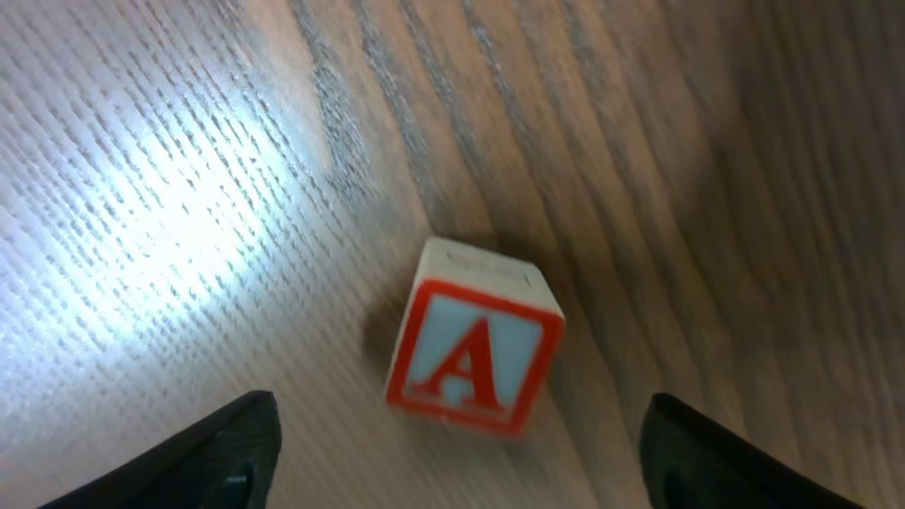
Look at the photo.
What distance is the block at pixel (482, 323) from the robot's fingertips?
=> Roughly 0.022 meters.
